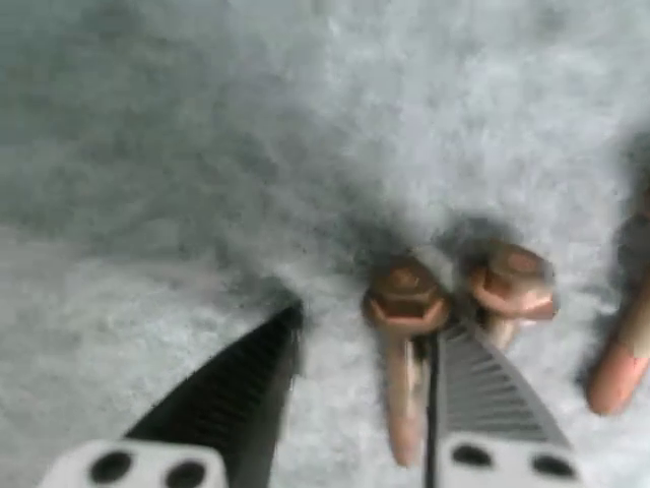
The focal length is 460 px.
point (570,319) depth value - 4 inches
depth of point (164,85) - 3 inches
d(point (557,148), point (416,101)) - 1 inch
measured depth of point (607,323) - 4 inches
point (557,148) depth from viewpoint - 3 inches
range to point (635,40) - 3 inches
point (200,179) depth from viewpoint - 4 inches
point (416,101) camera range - 3 inches
